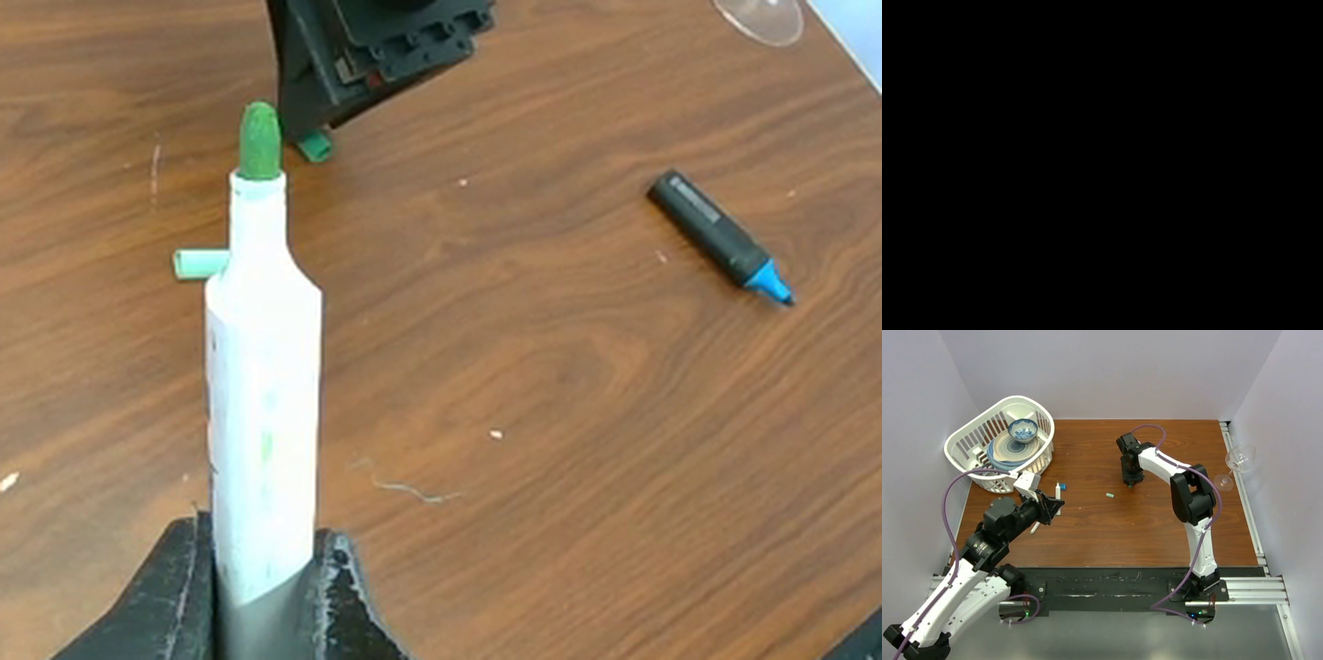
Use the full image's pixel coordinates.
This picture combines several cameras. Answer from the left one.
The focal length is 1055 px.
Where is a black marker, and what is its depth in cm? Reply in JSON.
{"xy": [715, 235], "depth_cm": 56.7}
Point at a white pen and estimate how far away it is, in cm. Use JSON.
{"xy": [257, 397], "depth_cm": 11.2}
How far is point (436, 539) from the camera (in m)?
0.44
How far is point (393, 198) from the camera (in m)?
0.52
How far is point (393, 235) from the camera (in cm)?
50.4
